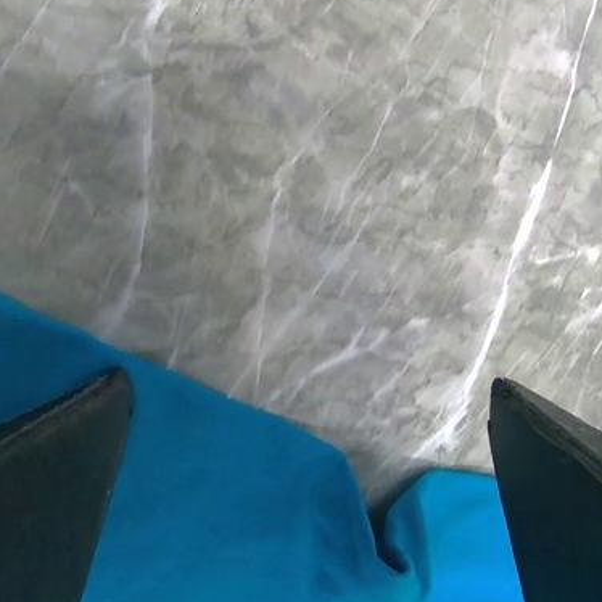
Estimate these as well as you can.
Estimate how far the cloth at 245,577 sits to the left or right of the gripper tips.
Left: 0.8 in.
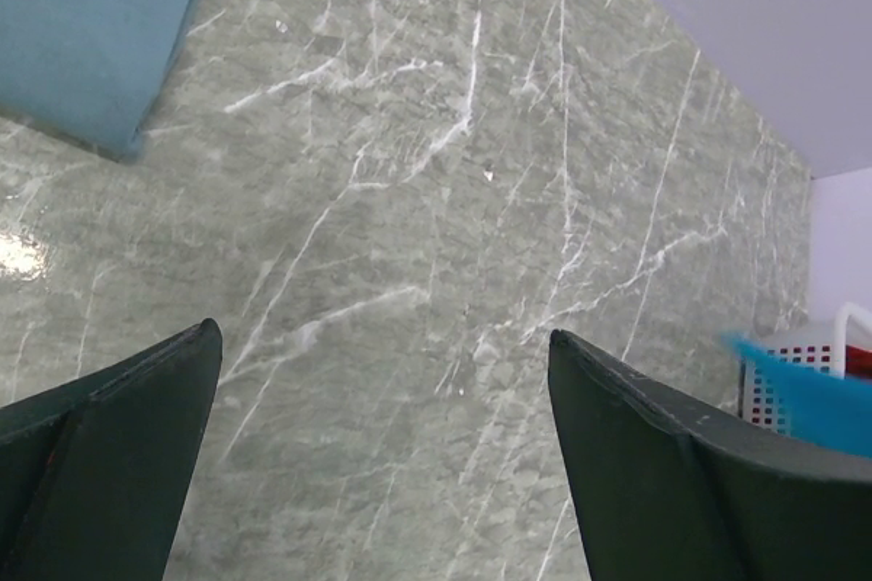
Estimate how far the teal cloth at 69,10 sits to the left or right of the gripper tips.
Left: 5.3 in.
